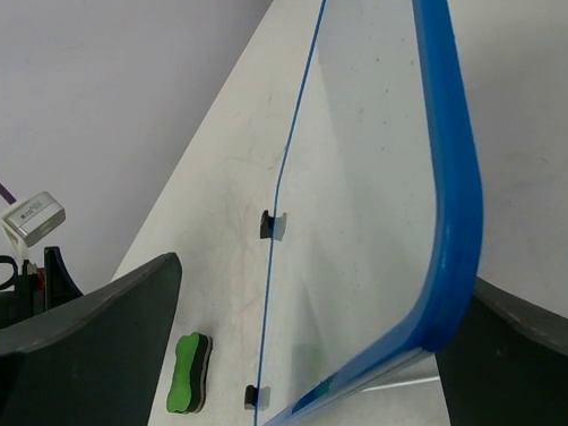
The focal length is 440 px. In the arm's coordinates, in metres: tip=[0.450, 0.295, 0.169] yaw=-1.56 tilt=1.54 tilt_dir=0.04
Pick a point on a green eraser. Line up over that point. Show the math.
Green eraser: at (186, 395)
Where the gripper would land: (496, 369)
Offset right in the picture ≈ -0.277 m
Offset up in the picture ≈ 0.033 m, ignoring height (the point only appears below the landing spot because of the viewpoint)
Picture right, in the arm's axes = (cos(yaw), sin(yaw)) = (cos(-1.56), sin(-1.56)) = (0.011, -1.000)
Picture up, in the arm's axes = (-sin(yaw), cos(yaw)) = (1.000, 0.011)
Move = offset right · picture right + offset up · picture up = -0.277 · (0.011, -1.000) + 0.033 · (1.000, 0.011) = (0.030, 0.277) m
Goal = tip + move = (0.450, 0.295) + (0.030, 0.277) = (0.480, 0.572) m
Length of the move = √(0.030² + 0.277²) = 0.279 m
Already lined up (within 0.02 m)? 0.279 ≥ 0.02, so no
